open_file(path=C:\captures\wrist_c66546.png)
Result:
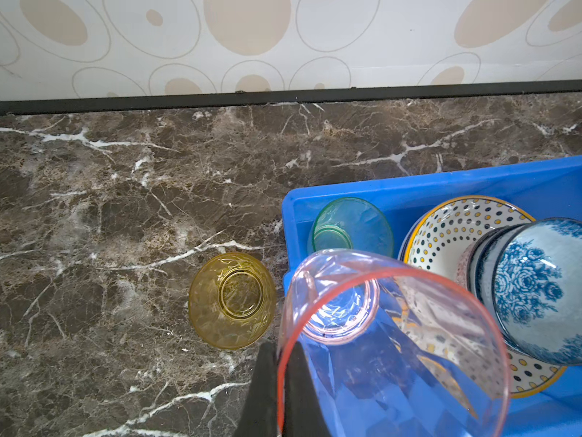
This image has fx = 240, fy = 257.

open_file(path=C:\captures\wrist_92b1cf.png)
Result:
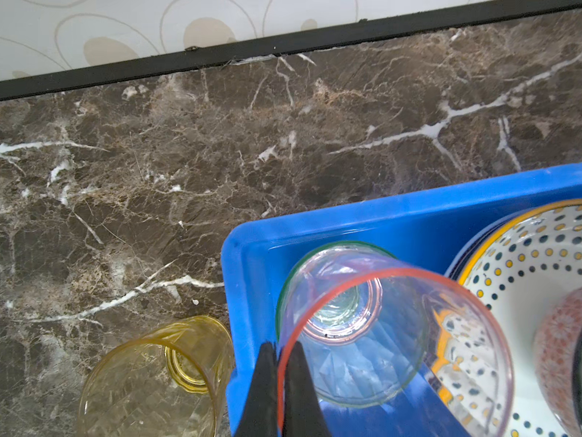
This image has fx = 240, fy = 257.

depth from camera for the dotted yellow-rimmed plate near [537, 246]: Estimated at 19.7 centimetres.
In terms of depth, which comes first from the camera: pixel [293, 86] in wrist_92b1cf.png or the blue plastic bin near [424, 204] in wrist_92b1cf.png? Looks like the blue plastic bin near [424, 204] in wrist_92b1cf.png.
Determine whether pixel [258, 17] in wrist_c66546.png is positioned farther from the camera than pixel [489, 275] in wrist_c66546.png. Yes.
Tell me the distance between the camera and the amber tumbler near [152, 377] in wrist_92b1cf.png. 22.4 centimetres or so.
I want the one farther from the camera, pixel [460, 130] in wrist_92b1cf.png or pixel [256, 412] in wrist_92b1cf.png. I'd go with pixel [460, 130] in wrist_92b1cf.png.
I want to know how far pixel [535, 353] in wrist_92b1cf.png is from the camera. Roughly 16.7 centimetres from the viewpoint.
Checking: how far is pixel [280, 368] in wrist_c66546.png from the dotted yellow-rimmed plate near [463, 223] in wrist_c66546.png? Roughly 34.0 centimetres.
